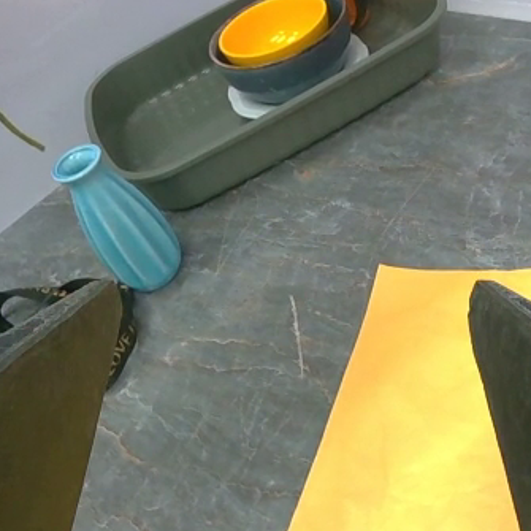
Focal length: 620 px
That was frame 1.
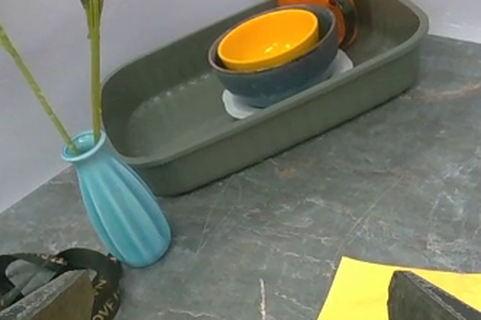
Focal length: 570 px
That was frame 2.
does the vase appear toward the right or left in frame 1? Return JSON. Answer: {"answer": "left"}
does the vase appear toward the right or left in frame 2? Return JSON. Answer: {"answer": "left"}
